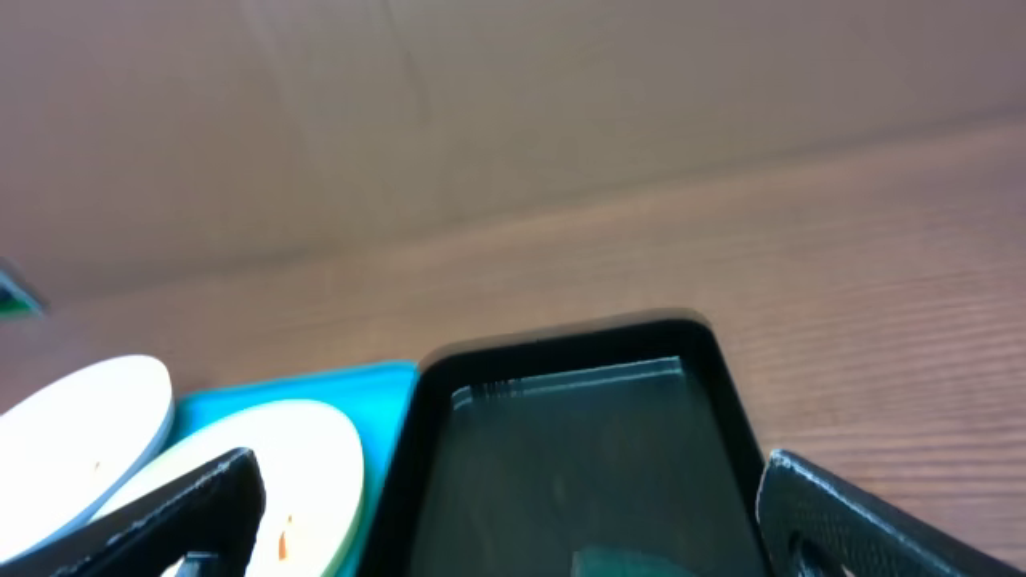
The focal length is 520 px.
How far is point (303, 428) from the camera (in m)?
0.369
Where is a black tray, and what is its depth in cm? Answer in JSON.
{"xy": [579, 454], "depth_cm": 30.1}
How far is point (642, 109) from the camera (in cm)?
53.8
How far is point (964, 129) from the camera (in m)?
0.506
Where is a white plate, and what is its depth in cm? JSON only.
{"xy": [84, 431], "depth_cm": 44.3}
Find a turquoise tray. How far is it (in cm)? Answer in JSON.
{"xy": [369, 390], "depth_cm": 41.1}
